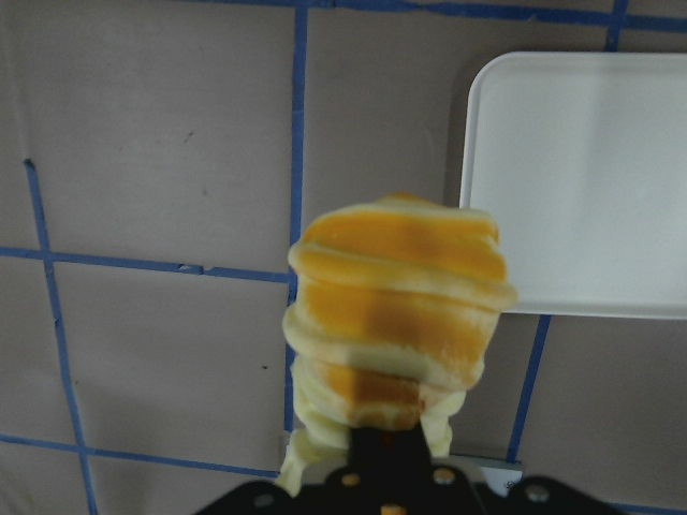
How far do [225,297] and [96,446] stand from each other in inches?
10.48

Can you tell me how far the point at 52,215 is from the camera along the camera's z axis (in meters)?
0.47

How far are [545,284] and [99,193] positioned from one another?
0.42 meters

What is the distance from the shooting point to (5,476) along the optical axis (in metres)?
0.61

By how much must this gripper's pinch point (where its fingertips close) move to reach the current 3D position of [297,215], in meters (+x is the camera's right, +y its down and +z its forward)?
(-0.058, -0.095, 0.288)

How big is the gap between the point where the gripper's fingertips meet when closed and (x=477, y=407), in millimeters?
380

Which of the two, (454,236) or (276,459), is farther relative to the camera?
(276,459)

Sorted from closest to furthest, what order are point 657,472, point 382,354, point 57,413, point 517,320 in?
point 382,354 → point 517,320 → point 657,472 → point 57,413

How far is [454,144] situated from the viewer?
41.3cm

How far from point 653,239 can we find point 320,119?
30.3 centimetres

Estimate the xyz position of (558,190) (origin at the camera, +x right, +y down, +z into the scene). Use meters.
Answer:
(0.176, -0.054, 0.418)

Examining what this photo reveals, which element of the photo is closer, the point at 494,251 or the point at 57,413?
the point at 494,251

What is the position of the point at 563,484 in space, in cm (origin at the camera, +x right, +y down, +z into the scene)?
(4.7, 5.1, 10.8)

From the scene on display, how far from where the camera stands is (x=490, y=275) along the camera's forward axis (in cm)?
15.0

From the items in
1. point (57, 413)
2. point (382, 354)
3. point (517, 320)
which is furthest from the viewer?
point (57, 413)

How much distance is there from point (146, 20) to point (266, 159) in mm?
144

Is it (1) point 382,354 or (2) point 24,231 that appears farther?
(2) point 24,231

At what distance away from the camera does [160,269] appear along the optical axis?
0.48 meters

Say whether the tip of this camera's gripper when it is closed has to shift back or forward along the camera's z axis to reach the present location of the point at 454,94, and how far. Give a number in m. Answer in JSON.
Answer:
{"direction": "forward", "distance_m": 0.239}

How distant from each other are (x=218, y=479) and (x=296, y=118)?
1.382 ft

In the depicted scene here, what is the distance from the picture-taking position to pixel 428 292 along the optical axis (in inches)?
5.72

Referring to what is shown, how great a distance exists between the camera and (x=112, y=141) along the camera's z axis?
17.24 inches

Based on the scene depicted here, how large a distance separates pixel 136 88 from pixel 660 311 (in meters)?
0.50

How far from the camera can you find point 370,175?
1.408ft

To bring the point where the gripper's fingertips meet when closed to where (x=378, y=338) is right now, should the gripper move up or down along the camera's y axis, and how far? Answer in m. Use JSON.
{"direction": "up", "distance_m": 0.036}

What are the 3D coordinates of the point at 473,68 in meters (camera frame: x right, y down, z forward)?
(0.097, -0.147, 0.390)

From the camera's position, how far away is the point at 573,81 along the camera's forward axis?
1.266 feet
